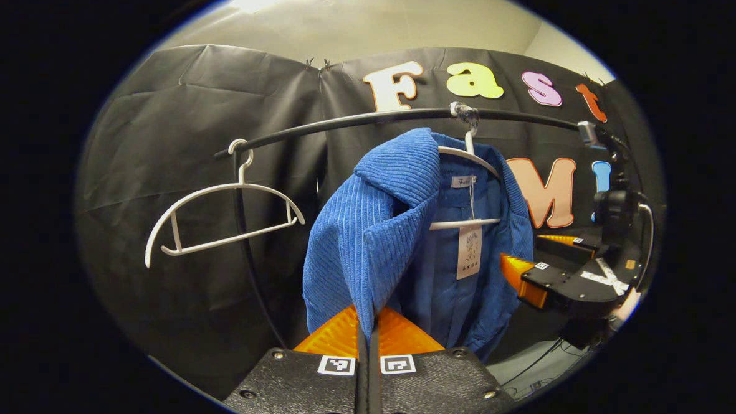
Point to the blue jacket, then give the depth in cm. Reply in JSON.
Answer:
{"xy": [399, 233], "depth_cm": 11.2}

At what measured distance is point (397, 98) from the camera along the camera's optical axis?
699 millimetres

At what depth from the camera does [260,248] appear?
1.742 ft

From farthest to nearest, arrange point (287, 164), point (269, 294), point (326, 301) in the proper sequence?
point (287, 164) > point (269, 294) > point (326, 301)

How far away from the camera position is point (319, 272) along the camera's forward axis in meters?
0.139

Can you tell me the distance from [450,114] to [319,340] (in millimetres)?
295

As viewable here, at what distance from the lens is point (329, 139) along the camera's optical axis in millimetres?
829

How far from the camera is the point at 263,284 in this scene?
1.684 feet

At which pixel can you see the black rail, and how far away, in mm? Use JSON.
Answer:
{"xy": [356, 120], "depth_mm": 248}

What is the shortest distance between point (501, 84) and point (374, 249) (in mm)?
892

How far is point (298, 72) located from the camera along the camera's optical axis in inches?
29.02

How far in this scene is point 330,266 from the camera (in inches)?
5.33

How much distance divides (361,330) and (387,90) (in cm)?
90.0

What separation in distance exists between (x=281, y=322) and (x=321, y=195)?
23.18 inches

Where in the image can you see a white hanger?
(469, 145)

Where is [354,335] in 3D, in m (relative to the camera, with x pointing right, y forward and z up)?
(-0.007, 0.084, -0.076)

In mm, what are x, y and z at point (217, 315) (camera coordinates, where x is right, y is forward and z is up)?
(-425, 358, -342)

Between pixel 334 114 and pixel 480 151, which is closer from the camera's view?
pixel 480 151

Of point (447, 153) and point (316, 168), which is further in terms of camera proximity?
point (316, 168)

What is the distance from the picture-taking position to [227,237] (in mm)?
447
